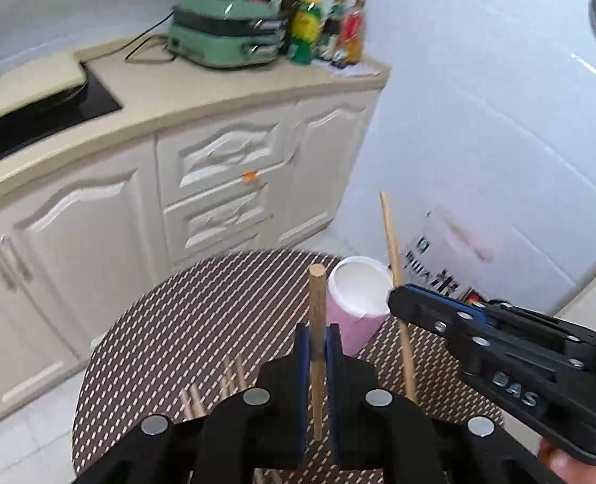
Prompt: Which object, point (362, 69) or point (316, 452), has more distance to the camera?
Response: point (362, 69)

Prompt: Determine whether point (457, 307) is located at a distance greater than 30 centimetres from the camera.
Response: no

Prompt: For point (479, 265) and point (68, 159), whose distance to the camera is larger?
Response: point (479, 265)

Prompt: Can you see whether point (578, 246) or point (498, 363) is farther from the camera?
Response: point (578, 246)

